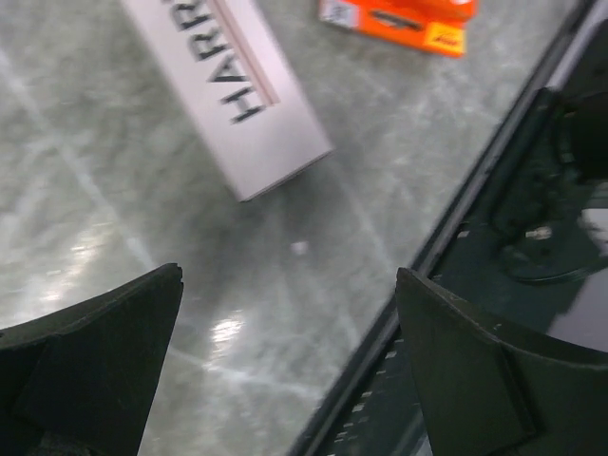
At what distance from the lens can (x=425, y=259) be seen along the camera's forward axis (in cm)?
26.0

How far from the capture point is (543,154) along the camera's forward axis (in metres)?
0.273

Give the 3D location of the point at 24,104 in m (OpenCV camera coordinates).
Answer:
(-0.142, -0.064, 0.187)

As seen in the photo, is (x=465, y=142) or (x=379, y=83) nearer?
(x=379, y=83)

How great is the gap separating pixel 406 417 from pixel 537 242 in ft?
0.526

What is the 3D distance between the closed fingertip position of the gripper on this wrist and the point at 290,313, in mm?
92

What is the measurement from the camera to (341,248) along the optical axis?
24.2 centimetres

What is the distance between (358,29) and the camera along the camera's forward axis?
0.218 metres

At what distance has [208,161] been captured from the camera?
21.5 cm

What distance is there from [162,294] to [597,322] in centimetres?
36.2

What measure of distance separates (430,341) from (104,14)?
0.731 ft

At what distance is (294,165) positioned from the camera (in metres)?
0.194

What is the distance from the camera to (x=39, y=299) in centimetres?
19.4

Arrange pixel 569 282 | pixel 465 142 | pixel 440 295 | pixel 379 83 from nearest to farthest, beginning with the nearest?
pixel 440 295 < pixel 379 83 < pixel 465 142 < pixel 569 282

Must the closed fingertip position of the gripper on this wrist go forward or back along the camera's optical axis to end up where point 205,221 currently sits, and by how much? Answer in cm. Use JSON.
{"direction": "forward", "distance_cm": 6.7}

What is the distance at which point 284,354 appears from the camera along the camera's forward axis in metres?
0.235

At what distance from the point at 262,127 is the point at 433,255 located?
15.2 centimetres

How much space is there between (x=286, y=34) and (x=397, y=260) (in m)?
0.161

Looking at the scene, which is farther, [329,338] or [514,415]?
[329,338]

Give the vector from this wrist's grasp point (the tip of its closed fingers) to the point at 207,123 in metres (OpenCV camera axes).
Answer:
(-0.040, -0.070, 0.032)

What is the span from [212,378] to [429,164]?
0.199m

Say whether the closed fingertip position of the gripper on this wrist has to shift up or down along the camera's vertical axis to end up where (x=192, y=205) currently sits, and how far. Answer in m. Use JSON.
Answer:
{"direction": "up", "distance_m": 0.032}

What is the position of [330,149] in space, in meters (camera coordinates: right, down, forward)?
(0.015, -0.043, 0.199)

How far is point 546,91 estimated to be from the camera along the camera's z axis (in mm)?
281

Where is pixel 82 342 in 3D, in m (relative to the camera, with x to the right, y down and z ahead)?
(-0.050, 0.025, 0.083)

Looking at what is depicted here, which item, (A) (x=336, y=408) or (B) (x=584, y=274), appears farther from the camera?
(B) (x=584, y=274)

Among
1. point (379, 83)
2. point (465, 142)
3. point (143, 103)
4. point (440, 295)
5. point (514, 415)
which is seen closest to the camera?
point (514, 415)
